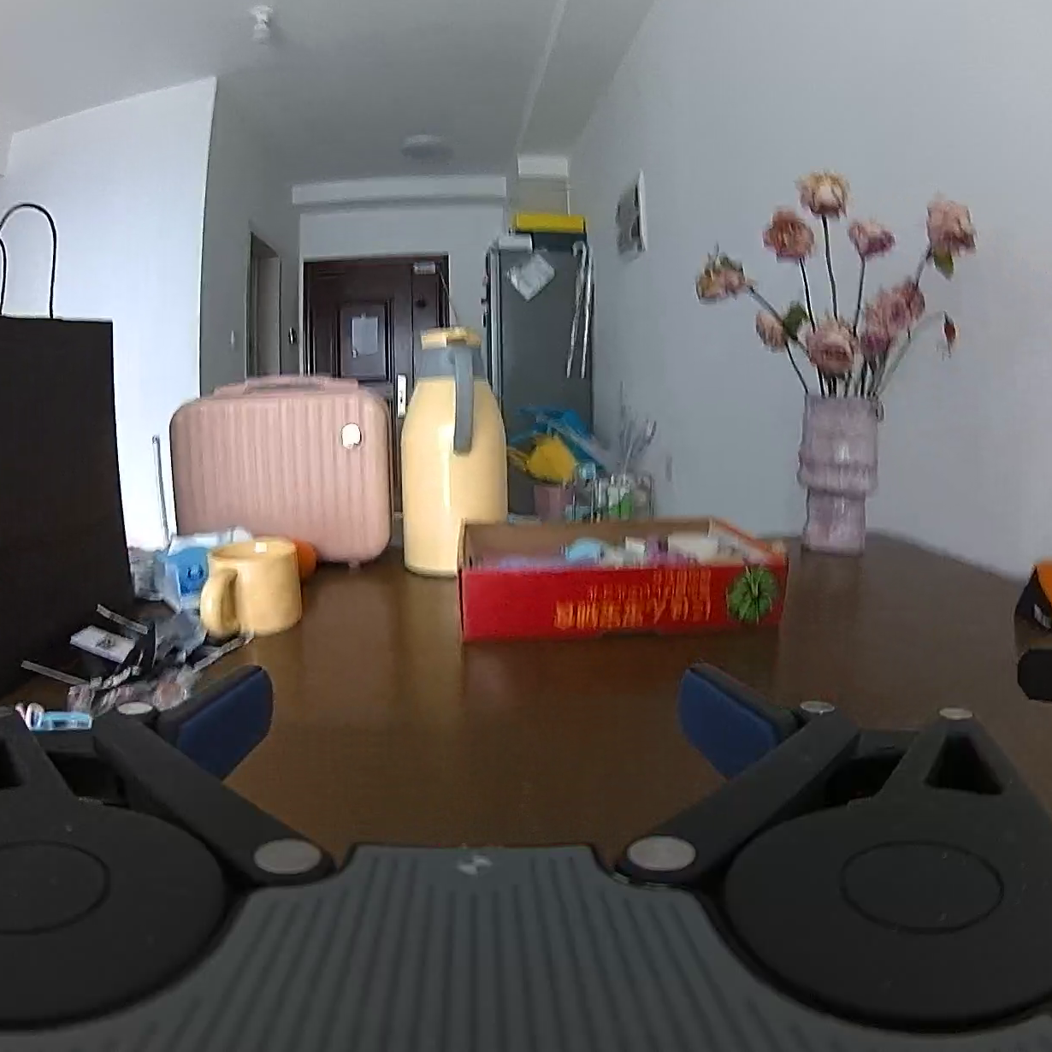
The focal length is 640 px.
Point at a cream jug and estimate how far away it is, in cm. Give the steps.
Position in the image: (451, 462)
Edges: (400, 453), (505, 450)
Apparent span = sqrt((505 - 400)^2 + (453 - 450)^2) = 105 px
Real span: about 13.5 cm
Distance from the camera = focal length * real span / apparent span = 640 * 13.5 / 105 = 82.3 cm
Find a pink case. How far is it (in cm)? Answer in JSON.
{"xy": [280, 467], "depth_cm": 81.1}
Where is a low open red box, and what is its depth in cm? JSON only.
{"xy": [623, 603], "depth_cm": 58.4}
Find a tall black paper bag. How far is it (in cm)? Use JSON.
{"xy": [25, 487], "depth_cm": 46.3}
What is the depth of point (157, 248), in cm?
267.2
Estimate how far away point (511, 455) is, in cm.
327.2
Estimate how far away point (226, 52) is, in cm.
229.6
